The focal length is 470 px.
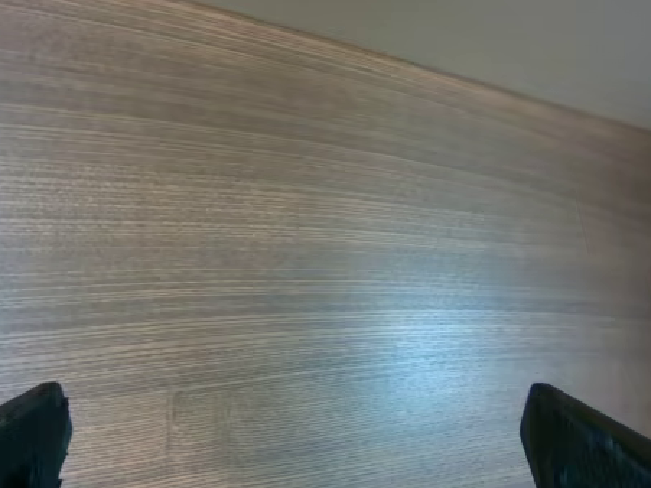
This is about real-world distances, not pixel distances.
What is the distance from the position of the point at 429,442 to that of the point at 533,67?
36.4cm

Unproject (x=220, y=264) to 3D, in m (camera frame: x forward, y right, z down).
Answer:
(0.326, -0.074, 0.015)

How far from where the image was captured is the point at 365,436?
1.176 feet

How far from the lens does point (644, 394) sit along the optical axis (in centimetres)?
53.5

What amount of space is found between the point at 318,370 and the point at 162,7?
0.292 meters

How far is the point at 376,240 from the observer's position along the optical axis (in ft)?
1.294

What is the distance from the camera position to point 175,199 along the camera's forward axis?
0.319 metres

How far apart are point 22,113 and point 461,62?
0.373 metres

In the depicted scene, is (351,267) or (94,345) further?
(351,267)

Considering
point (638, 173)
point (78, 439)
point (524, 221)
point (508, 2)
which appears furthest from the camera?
point (638, 173)

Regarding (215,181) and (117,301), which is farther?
(215,181)

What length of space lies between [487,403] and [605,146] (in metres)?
0.364

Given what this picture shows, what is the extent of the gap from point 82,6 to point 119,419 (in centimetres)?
27.5

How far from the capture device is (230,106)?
0.351 meters

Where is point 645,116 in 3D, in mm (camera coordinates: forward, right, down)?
(591, 393, -157)

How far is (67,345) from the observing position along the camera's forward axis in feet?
0.892

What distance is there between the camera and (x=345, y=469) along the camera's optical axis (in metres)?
0.346

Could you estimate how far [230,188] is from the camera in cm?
34.0

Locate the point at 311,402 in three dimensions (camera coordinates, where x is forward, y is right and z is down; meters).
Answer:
(0.342, -0.011, 0.115)

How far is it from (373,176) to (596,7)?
0.215 metres

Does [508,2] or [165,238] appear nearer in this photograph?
[165,238]

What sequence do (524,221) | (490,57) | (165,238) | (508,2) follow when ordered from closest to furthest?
(165,238)
(508,2)
(490,57)
(524,221)

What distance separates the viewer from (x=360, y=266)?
0.382 meters
